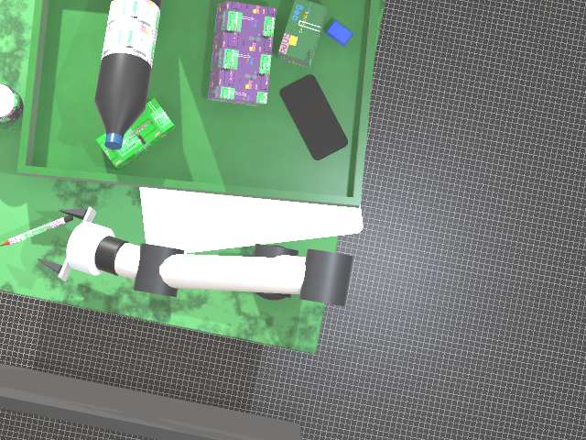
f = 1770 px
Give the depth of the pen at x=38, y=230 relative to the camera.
About 10.0 feet from the camera.
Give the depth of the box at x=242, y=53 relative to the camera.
About 10.1 feet from the camera.
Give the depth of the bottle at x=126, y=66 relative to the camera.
About 9.9 feet from the camera.
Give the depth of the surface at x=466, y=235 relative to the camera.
About 12.8 feet from the camera.
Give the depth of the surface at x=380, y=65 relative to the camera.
About 12.8 feet from the camera.
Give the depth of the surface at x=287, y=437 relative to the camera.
About 11.1 feet from the camera.
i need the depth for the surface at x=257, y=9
Around 10.1 feet.
